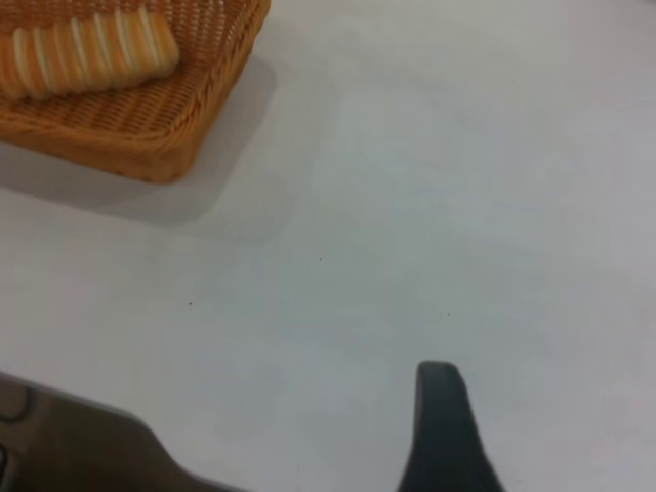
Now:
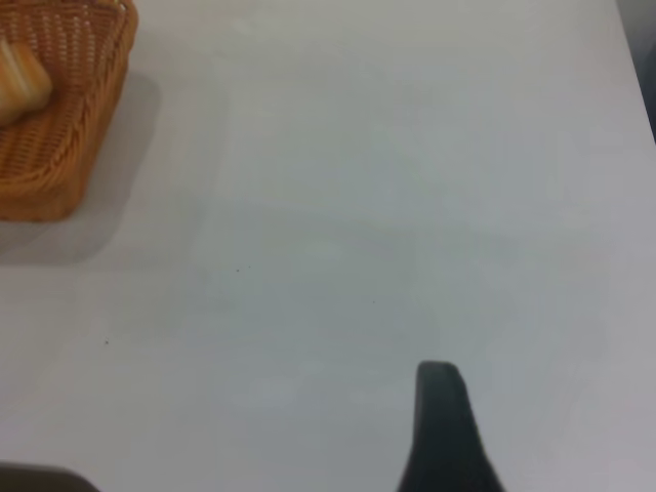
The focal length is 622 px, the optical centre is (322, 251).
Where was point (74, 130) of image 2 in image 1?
[196, 100]
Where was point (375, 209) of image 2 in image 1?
[467, 223]
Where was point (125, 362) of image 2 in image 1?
[204, 326]
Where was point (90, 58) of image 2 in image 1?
[218, 37]
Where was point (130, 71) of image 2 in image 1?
[253, 54]
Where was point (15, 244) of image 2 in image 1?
[123, 199]
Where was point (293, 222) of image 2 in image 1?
[383, 222]
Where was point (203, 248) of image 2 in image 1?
[292, 232]
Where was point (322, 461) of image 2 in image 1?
[375, 459]
